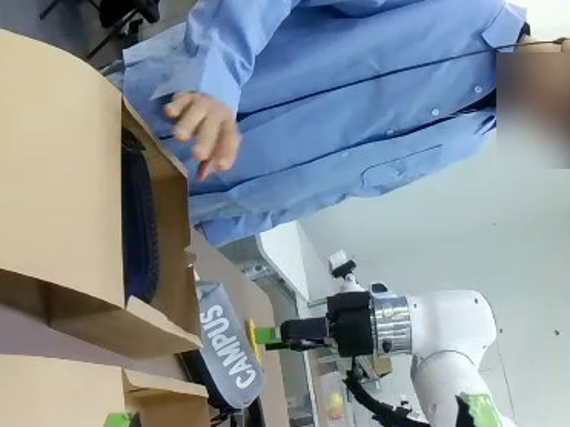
What's the spatial distance between point <473, 304> and point <530, 289>? (in millimetres) Number only.
3474
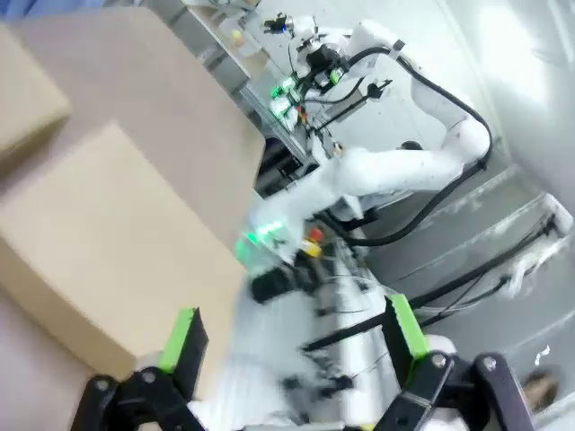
What's the spatial distance between point <522, 185> and point <154, 257>? (in millimetres) Number only.
3204
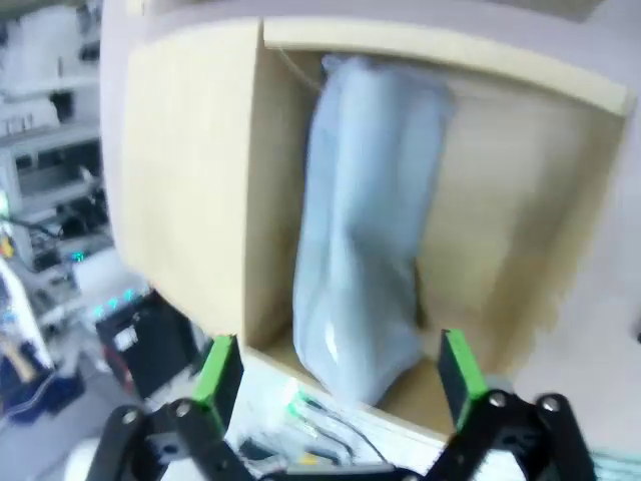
What's the spatial distance between point <247, 273> and point <62, 79>? (in millimetres) Number only.
1925
